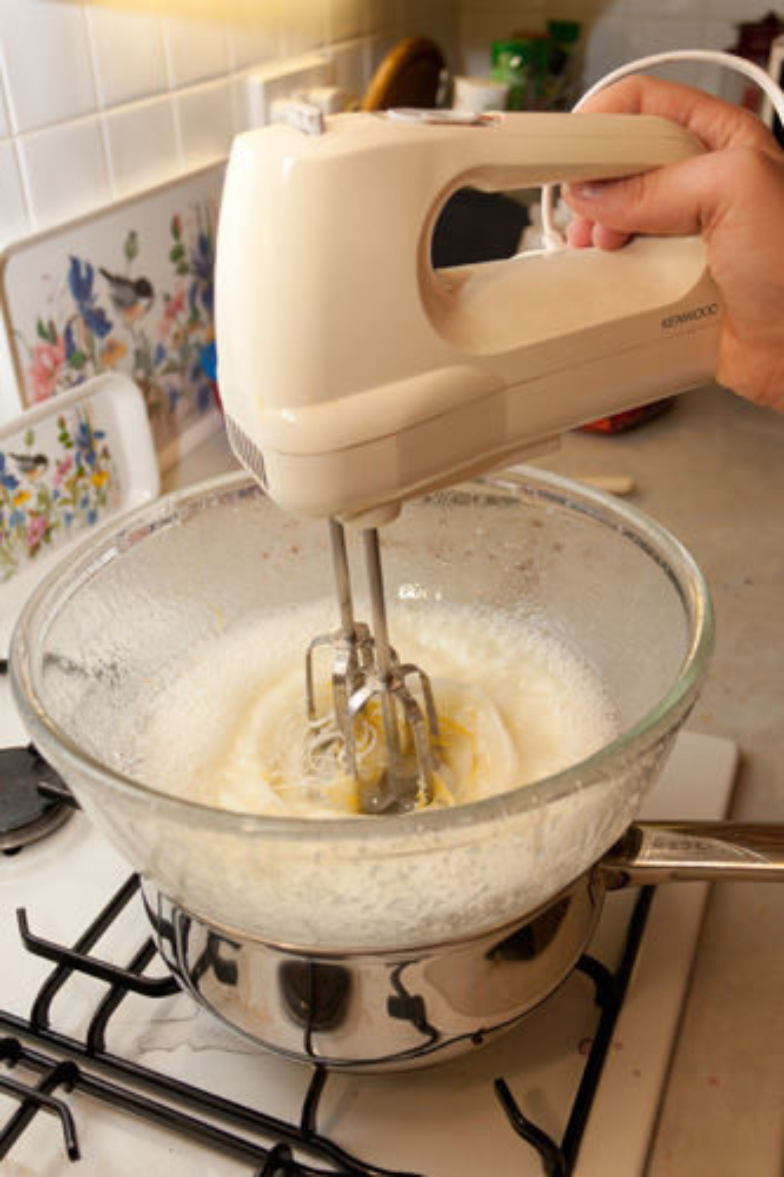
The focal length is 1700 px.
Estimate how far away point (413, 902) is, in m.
0.588
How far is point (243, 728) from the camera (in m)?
0.718
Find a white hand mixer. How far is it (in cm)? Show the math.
Position in the image: (429, 347)
Edge pixels: (311, 719), (505, 116)
Apparent span = sqrt((505 - 311)**2 + (719 - 116)**2) = 633 px
True span ~ 21.8 cm
Depth = focal length * true span / apparent span = 1700 * 21.8 / 633 = 58.5 cm
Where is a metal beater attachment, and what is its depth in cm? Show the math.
Position in the image: (377, 693)
Edge pixels: (335, 521), (406, 810)
Apparent span = sqrt((406 - 335)**2 + (810 - 521)**2) = 298 px
True span ~ 12.0 cm
Depth = focal length * true span / apparent span = 1700 * 12.0 / 298 = 68.5 cm
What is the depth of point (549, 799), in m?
0.571
